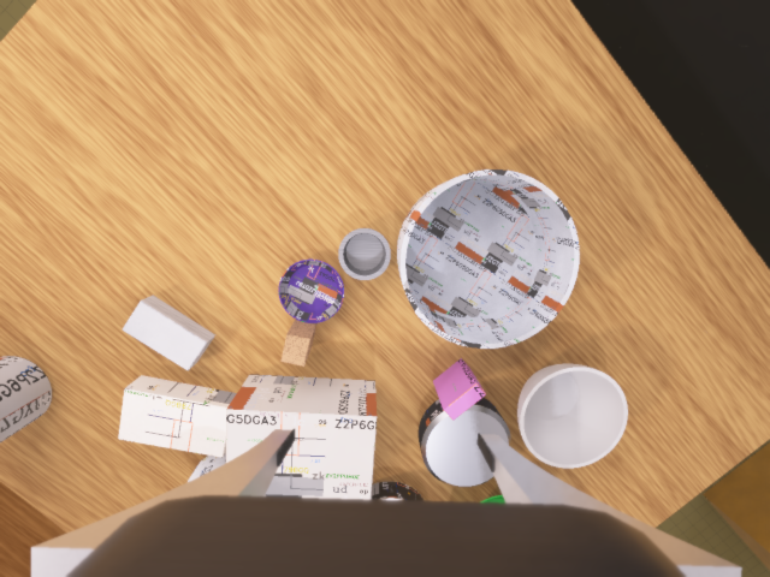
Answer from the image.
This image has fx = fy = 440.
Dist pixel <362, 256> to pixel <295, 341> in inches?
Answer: 3.8 inches
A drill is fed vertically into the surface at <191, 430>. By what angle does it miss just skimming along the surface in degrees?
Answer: 90°
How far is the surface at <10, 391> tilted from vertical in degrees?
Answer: 0°
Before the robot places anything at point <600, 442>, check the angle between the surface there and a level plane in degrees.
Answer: 78°
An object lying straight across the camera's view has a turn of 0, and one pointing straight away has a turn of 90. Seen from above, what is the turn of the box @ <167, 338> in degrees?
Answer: 36°
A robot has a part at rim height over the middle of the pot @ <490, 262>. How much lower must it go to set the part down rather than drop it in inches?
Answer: 2.8 inches
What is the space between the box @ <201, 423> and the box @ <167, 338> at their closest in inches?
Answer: 0.9 inches
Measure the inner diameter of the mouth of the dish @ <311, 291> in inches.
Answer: 2.2 inches
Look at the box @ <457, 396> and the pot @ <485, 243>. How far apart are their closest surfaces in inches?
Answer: 1.4 inches
